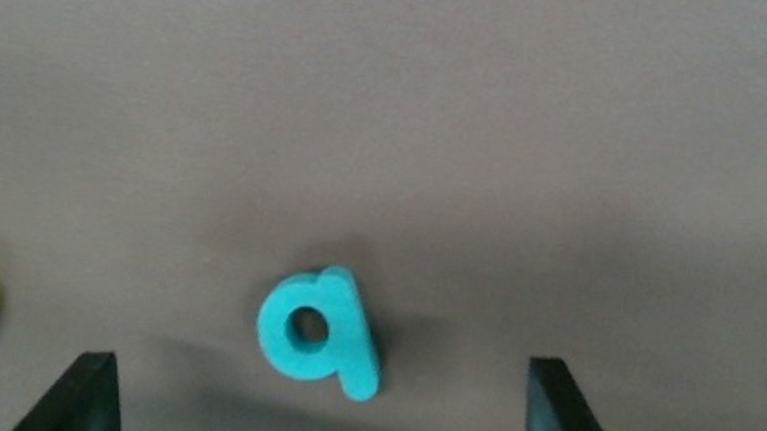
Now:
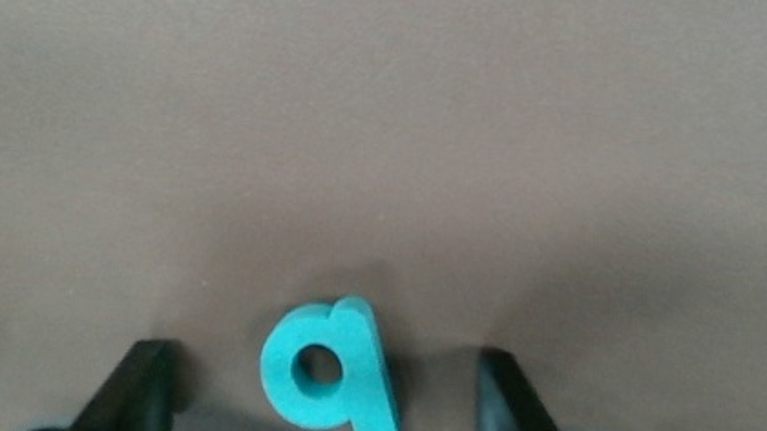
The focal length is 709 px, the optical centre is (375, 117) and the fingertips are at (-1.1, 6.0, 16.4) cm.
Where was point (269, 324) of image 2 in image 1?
[264, 290]
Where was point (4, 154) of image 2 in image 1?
[26, 152]
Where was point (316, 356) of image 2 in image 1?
[305, 317]
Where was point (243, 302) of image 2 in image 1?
[241, 273]
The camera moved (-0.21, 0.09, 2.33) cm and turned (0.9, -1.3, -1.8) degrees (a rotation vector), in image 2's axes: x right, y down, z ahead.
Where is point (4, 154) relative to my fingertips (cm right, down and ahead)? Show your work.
Match in image 1: (26, 152)
Lens distortion: small
With the camera's turn undone = (26, 152) rotated by (-0.9, 1.3, 1.8) degrees = (44, 152)
Parallax in x = 44 - 4 = 40 px
Pixels from centre = 44 - 375 = -331 px
Depth = (focal length * move right - pixels from centre * move ahead) / parallax = (709 * (-0.21) - (-331) * 2.33) / 40 = (-148.89 - (-771.23)) / 40 = 622.34 / 40 = 15.6 cm
Right of the camera = (x - centre x) * depth / focal length = (4 - 375) * 15.6 / 709 = -8.2 cm
Down from the camera = (y - centre y) * depth / focal length = (154 - 117) * 15.6 / 709 = 0.8 cm
Offset = (right, down, depth) - fingertips = (-8.2, 0.8, 15.6) - (-1.1, 6.0, 16.4) = (-7.1, -5.2, -0.8) cm
Would the fingertips close on that exact spot? no
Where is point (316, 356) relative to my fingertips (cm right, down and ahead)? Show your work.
Match in image 1: (305, 317)
Lens distortion: small
With the camera's turn undone = (305, 317) rotated by (-0.9, 1.3, 1.8) degrees = (314, 327)
Parallax in y = 327 - 356 = -29 px
Pixels from centre = 327 - 117 = 210 px
Depth = (focal length * move down - pixels from centre * move ahead) / parallax = (709 * 0.09 - 210 * 2.33) / (-29) = (63.81 - 489.3) / (-29) = -425.49 / (-29) = 14.7 cm
Right of the camera = (x - centre x) * depth / focal length = (316 - 375) * 14.7 / 709 = -1.2 cm
Down from the camera = (y - centre y) * depth / focal length = (356 - 117) * 14.7 / 709 = 5.0 cm
Offset = (right, down, depth) - fingertips = (-1.2, 5.0, 14.7) - (-1.1, 6.0, 16.4) = (-0.1, -1.0, -1.7) cm
Would the fingertips close on that exact spot? maybe
